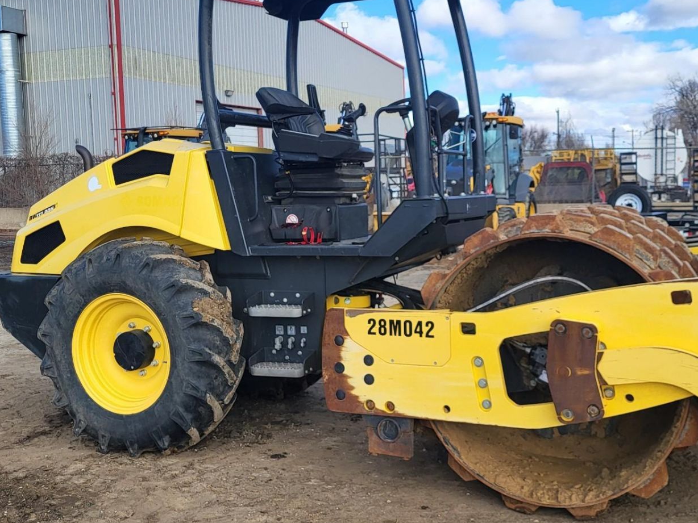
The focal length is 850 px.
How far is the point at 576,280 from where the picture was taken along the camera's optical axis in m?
3.69

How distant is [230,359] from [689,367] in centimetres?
220

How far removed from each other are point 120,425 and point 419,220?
193 centimetres

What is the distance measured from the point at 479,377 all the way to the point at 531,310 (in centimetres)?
36

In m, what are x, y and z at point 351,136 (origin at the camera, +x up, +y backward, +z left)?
(0.72, -4.84, -0.02)

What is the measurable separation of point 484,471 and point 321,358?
1.05 m

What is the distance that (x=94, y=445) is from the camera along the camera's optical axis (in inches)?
188

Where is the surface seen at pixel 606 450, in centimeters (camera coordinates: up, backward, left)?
(-85, -374, -116)

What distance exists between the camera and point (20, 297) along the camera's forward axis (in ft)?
17.1

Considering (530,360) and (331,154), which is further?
(331,154)

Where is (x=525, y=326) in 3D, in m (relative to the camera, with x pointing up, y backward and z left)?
(-0.26, -3.38, -0.71)

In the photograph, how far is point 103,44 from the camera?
2495 centimetres

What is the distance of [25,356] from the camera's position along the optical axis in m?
7.14

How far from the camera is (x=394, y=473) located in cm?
414

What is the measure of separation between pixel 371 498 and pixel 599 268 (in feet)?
4.82

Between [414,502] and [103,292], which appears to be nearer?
[414,502]

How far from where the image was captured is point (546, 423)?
3.35 metres

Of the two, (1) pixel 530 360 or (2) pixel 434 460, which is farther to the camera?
(2) pixel 434 460

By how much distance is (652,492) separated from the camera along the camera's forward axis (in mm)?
3317

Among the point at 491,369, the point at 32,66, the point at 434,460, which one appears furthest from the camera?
the point at 32,66

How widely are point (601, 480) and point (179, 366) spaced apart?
2.10 meters

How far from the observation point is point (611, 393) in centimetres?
324

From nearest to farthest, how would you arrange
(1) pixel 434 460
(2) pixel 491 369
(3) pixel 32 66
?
(2) pixel 491 369
(1) pixel 434 460
(3) pixel 32 66
